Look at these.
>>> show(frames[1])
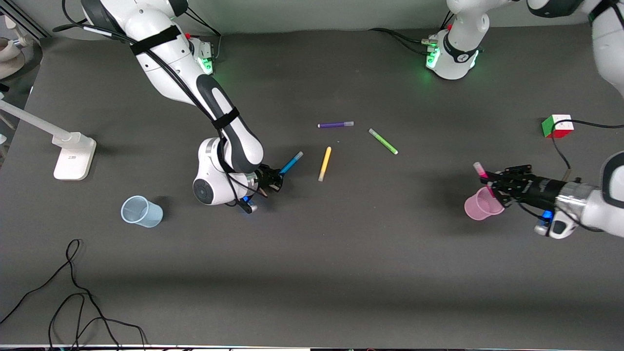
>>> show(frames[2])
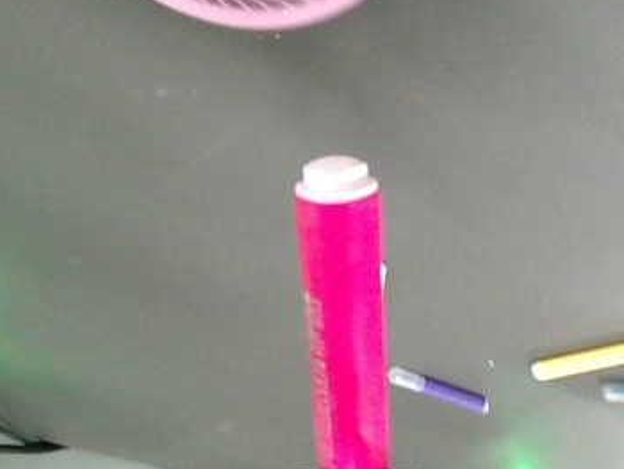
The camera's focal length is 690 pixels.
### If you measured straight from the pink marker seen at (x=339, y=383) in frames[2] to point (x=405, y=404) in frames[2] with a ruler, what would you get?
approximately 604 millimeters

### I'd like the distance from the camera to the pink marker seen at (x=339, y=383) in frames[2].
approximately 133 millimeters

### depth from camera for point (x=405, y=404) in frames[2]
approximately 710 millimeters

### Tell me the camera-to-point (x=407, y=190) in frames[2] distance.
approximately 413 millimeters

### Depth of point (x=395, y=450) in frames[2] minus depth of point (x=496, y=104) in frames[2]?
approximately 500 millimeters

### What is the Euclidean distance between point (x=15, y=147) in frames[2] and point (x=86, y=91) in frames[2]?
approximately 67 millimeters

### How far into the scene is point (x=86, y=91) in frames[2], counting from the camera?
approximately 362 millimeters

